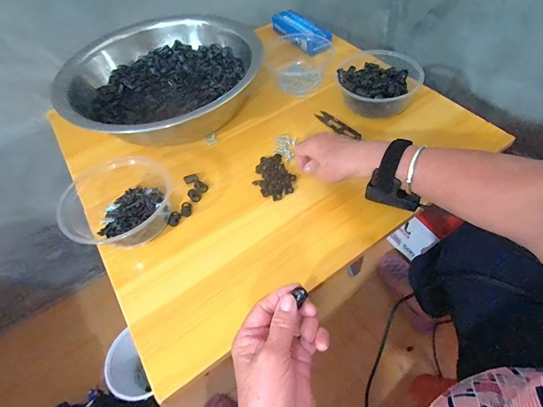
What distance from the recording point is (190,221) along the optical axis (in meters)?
0.442

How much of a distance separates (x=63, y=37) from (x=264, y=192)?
0.444 metres

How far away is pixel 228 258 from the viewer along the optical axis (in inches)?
15.97

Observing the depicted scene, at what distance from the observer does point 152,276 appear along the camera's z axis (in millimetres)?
396

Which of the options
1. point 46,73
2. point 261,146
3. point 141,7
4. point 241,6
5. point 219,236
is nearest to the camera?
point 219,236

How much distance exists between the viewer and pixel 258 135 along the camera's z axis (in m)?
0.534

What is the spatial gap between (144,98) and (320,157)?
366 millimetres

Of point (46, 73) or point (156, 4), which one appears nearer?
point (46, 73)

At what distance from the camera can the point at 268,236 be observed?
1.366 feet

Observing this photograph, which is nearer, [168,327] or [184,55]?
[168,327]

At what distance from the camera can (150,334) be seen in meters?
0.355

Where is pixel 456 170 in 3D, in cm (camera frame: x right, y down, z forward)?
(18.3, -3.2, 29.4)

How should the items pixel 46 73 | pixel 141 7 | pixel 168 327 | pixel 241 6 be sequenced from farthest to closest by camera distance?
1. pixel 241 6
2. pixel 141 7
3. pixel 46 73
4. pixel 168 327

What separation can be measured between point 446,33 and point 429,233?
53.0 cm

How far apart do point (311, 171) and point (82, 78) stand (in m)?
0.450

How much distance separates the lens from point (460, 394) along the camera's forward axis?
0.300 metres

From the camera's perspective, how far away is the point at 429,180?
1.032 feet

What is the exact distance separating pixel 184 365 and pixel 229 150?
12.46 inches

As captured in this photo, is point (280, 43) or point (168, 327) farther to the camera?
point (280, 43)

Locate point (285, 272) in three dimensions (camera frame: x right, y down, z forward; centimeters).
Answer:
(1.9, 8.5, 38.9)

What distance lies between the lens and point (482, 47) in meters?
0.726

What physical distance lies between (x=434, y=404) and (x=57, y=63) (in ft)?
2.431

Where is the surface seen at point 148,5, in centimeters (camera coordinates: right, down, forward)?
(-23.5, -38.5, 64.1)
